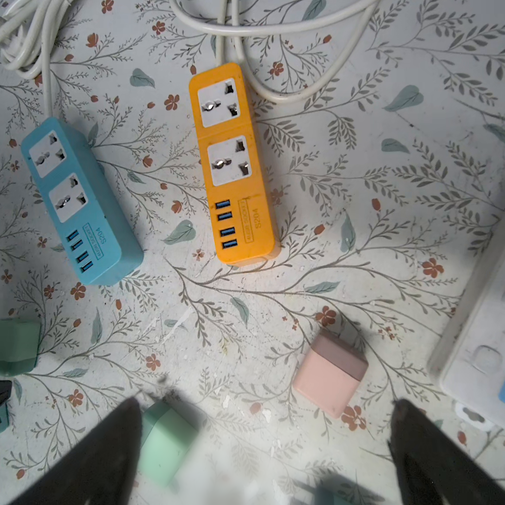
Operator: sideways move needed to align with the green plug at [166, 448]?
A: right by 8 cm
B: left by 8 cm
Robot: B
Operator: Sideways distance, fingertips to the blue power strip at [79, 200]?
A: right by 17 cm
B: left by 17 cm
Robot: B
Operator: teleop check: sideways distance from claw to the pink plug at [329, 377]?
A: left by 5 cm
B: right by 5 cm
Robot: B
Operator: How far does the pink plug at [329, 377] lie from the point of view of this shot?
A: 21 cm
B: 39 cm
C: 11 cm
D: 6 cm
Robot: A
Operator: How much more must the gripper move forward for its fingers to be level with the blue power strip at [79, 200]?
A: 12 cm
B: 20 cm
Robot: B
